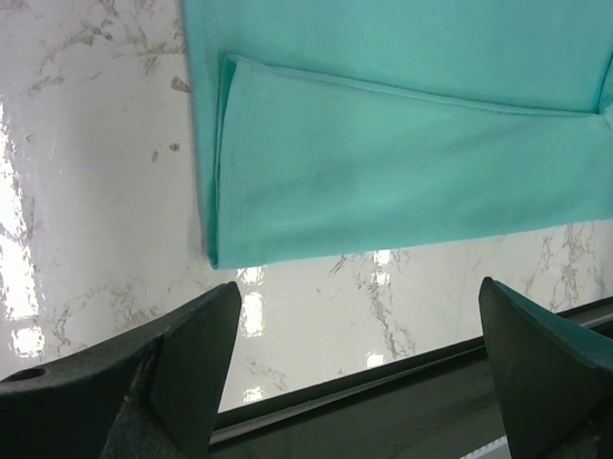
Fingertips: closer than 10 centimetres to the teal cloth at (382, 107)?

Nope.

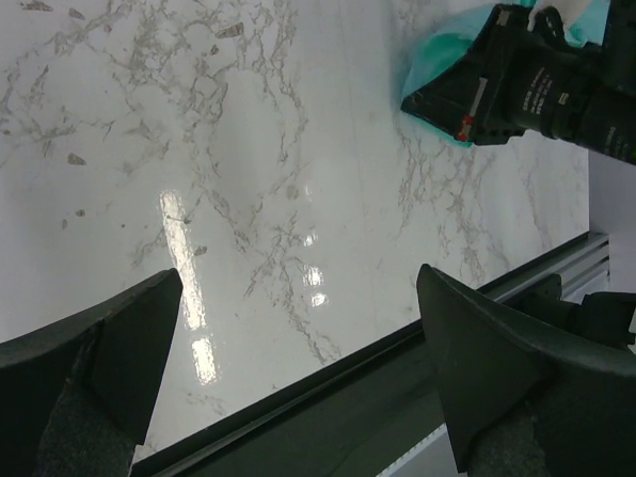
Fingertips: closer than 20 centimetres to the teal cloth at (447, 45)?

Nope.

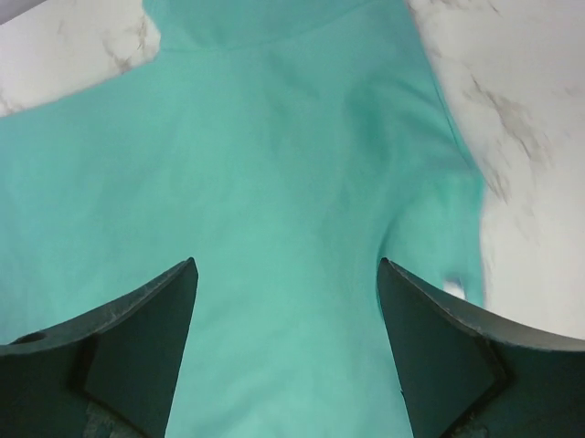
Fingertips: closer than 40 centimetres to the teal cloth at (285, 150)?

Yep.

